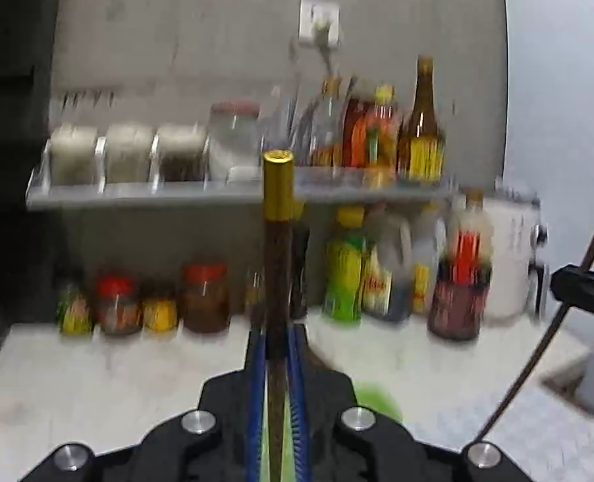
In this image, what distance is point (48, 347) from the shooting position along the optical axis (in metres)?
0.632

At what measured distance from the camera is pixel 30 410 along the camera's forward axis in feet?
1.498

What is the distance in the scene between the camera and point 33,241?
2.130 ft

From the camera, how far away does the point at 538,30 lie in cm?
80.9

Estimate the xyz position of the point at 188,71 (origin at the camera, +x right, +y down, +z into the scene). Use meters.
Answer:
(-0.200, -0.319, 0.693)

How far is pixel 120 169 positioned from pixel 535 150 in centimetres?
94.9

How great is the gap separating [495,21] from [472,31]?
0.111m

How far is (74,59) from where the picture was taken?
1.995 feet

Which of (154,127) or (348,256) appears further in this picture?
(348,256)

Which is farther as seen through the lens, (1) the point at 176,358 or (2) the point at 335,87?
(2) the point at 335,87

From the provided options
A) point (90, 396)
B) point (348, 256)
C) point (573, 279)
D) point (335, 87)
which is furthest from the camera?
point (348, 256)

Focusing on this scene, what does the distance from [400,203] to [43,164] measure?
2.338ft

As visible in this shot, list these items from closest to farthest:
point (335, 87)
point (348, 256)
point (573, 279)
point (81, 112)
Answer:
point (573, 279) < point (81, 112) < point (335, 87) < point (348, 256)

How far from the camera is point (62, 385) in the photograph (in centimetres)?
53.3

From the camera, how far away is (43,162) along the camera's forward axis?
22.79 inches

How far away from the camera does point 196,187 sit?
629 millimetres

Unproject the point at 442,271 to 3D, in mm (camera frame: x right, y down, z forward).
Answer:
(290, 59, 768)

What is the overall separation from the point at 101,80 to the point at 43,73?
11.3 centimetres

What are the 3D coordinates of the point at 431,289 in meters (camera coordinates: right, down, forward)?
(0.295, 0.105, 0.848)

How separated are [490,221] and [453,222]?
0.251ft

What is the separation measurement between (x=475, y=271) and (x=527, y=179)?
1.269 ft

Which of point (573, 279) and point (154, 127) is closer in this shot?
point (573, 279)

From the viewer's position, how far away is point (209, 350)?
2.302 feet
